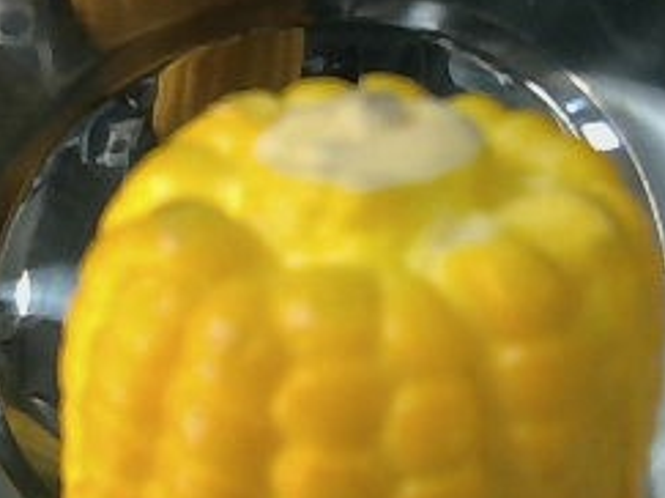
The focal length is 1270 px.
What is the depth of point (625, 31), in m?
0.216
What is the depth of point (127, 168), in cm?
22.0
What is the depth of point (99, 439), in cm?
10.6
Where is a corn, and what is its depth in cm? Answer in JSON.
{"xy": [362, 354], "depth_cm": 9.7}
